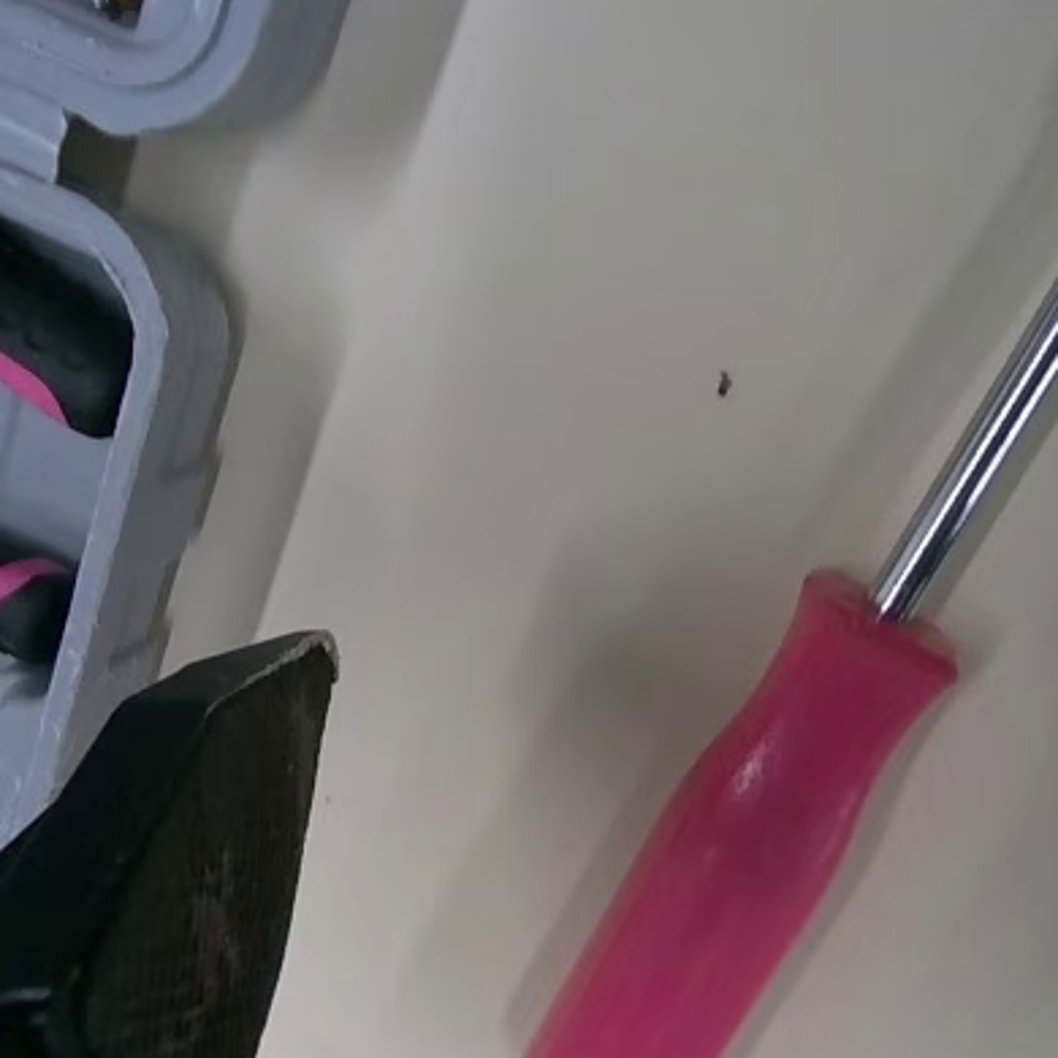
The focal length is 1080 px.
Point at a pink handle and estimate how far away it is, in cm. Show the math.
Pixel: (744, 855)
Endpoints: (640, 857), (791, 948)
Size in the image = √((791 − 640)² + (948 − 857)²) = 176 px
Real size ≈ 1.9 cm
Depth = focal length × real size / size in the image = 1080 × 1.9 / 176 = 11.7 cm
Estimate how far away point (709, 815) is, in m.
0.11
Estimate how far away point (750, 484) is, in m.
0.12
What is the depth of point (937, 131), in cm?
10.5
